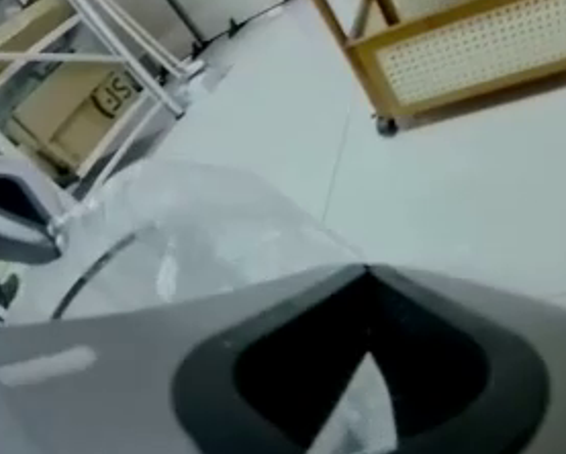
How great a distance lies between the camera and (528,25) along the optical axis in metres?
0.24

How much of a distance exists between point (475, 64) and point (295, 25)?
1.15m

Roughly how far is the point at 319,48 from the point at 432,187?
733 millimetres

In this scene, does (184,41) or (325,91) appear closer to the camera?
(325,91)

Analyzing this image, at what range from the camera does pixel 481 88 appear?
13.80 inches

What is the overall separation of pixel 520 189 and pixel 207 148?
85.6cm

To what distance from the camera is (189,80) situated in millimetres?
1349

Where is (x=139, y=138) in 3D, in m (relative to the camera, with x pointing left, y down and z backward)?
(0.737, -0.404, -1.527)

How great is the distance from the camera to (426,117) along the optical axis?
46.3 cm

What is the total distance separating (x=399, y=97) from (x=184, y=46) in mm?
2439

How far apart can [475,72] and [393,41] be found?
128 millimetres

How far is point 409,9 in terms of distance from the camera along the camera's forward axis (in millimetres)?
499

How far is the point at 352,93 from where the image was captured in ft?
2.09

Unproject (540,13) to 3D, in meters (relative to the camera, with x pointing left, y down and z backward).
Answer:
(-0.308, -0.243, -0.225)

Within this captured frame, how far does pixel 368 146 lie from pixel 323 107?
0.22 m

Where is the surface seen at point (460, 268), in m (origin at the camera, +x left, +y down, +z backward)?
(-0.198, 0.059, -0.328)

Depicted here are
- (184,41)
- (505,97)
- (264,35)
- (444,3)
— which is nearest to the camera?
(505,97)

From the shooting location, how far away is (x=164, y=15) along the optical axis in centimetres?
206.1

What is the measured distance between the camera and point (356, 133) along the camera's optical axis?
1.833 ft

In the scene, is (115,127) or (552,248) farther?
(115,127)

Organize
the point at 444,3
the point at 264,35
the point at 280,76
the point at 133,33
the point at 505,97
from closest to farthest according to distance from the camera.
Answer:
the point at 505,97
the point at 444,3
the point at 280,76
the point at 133,33
the point at 264,35

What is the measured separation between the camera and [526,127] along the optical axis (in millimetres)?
329

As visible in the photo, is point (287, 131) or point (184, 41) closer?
point (287, 131)
